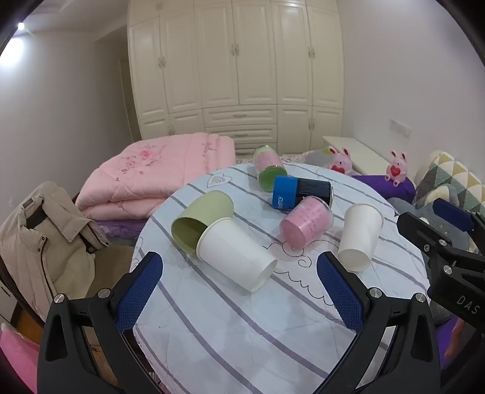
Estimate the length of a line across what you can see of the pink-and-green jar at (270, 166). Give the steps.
Real size ~ 5.9 cm
Endpoints: (257, 173), (281, 161)
Size in the image = sqrt((281 - 257)**2 + (173 - 161)**2) = 27 px
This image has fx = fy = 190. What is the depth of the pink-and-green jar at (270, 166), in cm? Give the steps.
Depth = focal length * real size / size in the image = 190 * 5.9 / 27 = 41.5 cm
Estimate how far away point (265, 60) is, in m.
1.485
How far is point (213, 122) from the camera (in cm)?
188.5
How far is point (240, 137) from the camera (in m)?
1.974
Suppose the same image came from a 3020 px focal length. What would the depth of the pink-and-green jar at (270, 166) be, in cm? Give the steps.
Depth = focal length * real size / size in the image = 3020 * 5.9 / 27 = 659.9 cm
